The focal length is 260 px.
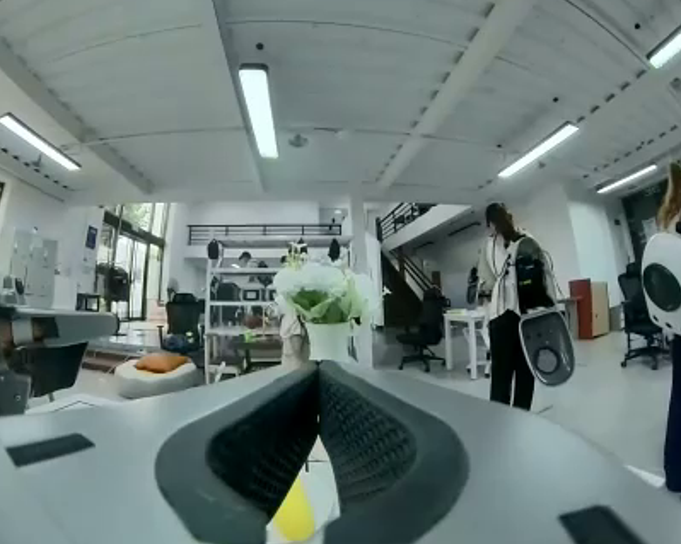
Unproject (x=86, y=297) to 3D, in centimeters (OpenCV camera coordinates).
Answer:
(-487.8, 67.2, 369.3)

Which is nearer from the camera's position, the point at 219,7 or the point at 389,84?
the point at 219,7

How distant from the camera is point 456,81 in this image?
181.1 centimetres

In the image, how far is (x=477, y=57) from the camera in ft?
4.926

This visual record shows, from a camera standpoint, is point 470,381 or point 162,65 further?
point 470,381

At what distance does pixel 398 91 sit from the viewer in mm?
2096

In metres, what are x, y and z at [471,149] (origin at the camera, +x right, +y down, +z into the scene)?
(1.837, -1.629, 3.103)

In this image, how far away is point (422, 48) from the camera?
5.220ft

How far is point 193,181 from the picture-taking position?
11.585ft

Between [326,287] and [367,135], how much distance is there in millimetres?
2973

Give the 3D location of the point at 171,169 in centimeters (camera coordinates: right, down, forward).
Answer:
(-246.0, -144.6, 309.2)

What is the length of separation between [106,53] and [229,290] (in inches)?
118.20

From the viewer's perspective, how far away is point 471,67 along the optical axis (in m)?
1.597

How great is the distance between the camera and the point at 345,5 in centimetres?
121.5

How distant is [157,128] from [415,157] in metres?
3.341

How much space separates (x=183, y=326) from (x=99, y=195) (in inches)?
112.90

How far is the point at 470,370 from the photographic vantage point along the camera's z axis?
125.18 inches

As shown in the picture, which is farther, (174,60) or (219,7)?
(174,60)

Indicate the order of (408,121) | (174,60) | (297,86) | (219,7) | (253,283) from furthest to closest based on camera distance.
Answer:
1. (253,283)
2. (408,121)
3. (297,86)
4. (174,60)
5. (219,7)

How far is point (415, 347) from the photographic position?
3991mm

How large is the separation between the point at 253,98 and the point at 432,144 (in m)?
2.360

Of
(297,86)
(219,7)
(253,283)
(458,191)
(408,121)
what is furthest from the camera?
(458,191)

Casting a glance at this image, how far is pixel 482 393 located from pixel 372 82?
10.704 feet
